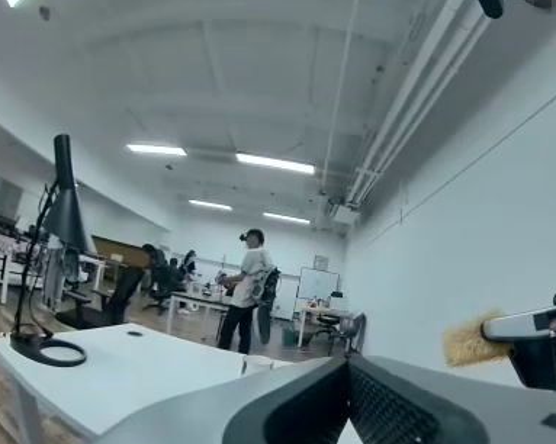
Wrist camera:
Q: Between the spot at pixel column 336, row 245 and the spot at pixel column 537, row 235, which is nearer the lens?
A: spot at pixel column 537, row 235
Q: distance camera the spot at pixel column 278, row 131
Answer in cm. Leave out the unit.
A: 410
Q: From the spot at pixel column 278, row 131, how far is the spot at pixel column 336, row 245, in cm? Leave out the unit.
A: 393
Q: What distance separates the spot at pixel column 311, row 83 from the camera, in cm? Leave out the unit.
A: 300
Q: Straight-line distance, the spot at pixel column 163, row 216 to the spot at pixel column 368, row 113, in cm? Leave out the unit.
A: 597
